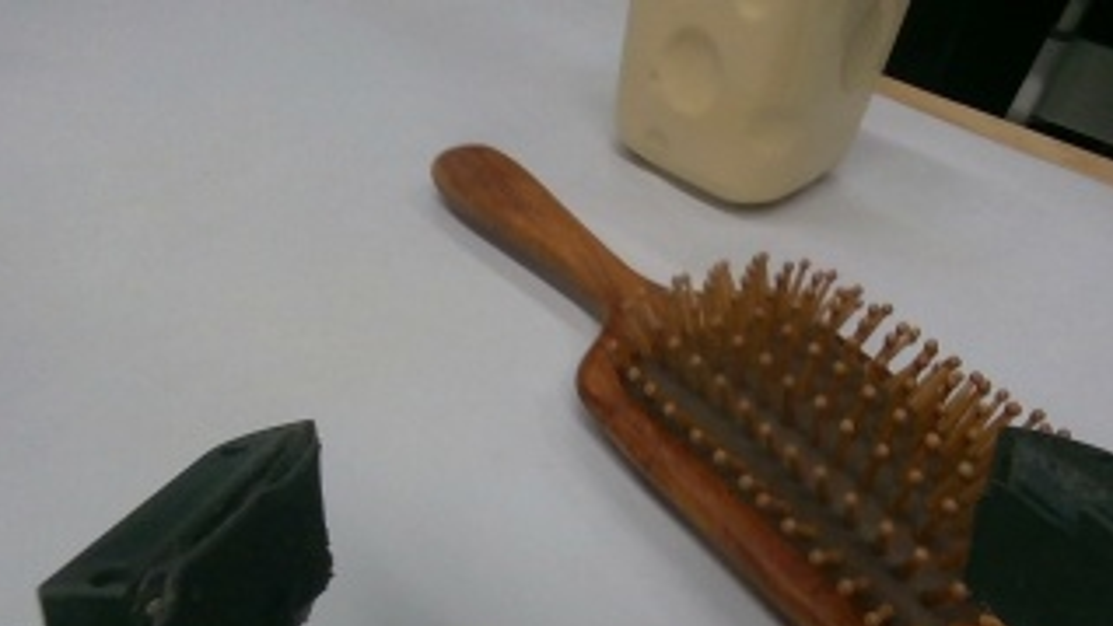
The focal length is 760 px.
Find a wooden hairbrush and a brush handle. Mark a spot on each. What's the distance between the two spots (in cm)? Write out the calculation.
Wooden hairbrush: pixel (810, 438), depth ≈ 17.7 cm
Brush handle: pixel (495, 194), depth ≈ 25.6 cm
Gap across the image ≈ 11.4 cm
Depth gap = 25.6 - 17.7 = 7.9 cm
Straight-line distance = sqrt(gap across the image^2 + depth gap^2) = sqrt(11.4^2 + 7.9^2) = 13.9 cm
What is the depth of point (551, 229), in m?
0.25
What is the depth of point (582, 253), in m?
0.24
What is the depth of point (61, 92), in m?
0.31
